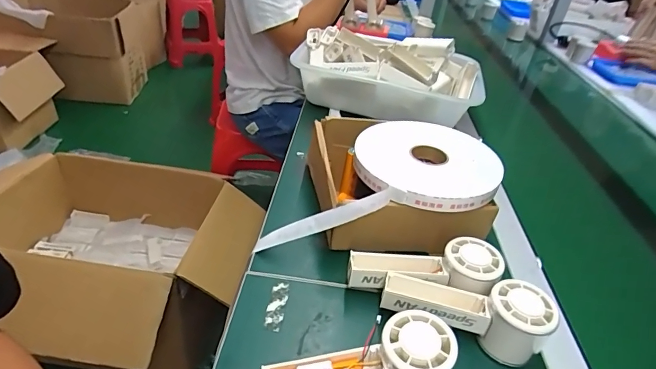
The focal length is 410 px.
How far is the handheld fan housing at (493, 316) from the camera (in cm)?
37.9
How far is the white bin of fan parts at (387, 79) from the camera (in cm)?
78.3
